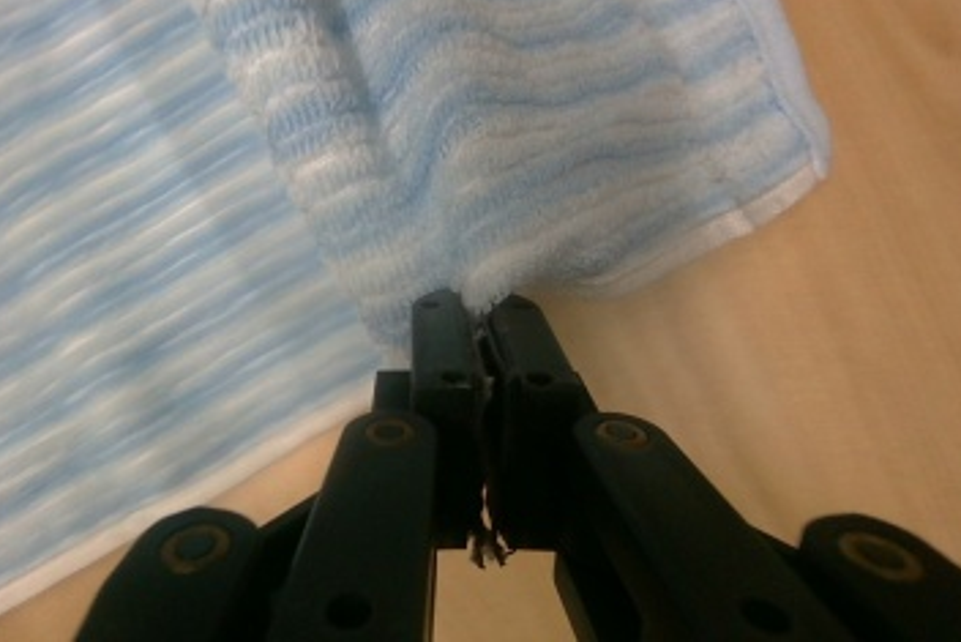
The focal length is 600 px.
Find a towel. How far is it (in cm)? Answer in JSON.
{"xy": [531, 135], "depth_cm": 16.1}
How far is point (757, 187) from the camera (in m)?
0.175
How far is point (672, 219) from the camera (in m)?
0.173
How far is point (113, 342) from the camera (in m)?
0.178
